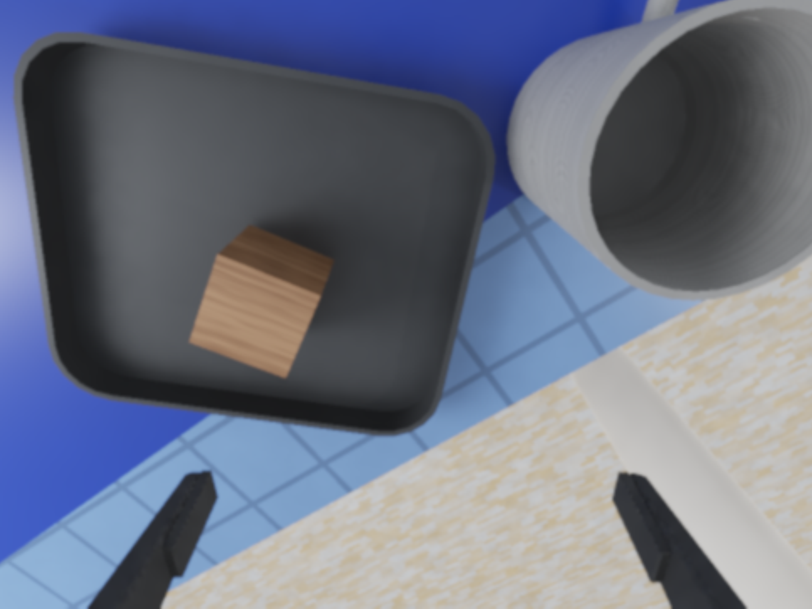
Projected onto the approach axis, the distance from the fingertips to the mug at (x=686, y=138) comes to 13.4 centimetres.
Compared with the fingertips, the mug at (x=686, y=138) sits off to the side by 12.0 centimetres right.
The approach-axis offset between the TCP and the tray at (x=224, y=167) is 13.5 centimetres.
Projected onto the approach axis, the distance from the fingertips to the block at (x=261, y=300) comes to 9.0 centimetres.
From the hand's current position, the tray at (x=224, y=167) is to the left.
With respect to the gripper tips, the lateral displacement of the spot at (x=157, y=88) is 11.1 centimetres left.
